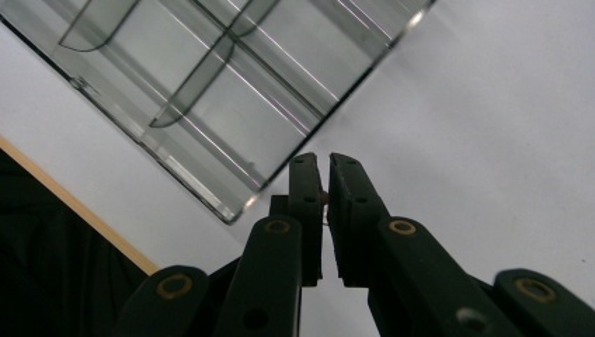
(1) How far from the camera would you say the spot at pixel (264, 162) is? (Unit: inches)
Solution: 6.6
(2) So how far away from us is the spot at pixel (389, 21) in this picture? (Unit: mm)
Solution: 155
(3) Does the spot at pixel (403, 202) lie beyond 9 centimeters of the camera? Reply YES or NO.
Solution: YES
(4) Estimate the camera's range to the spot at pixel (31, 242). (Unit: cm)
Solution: 26.3
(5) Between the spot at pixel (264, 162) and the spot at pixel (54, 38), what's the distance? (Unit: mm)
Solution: 136
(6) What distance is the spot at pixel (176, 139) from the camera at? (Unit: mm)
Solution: 170
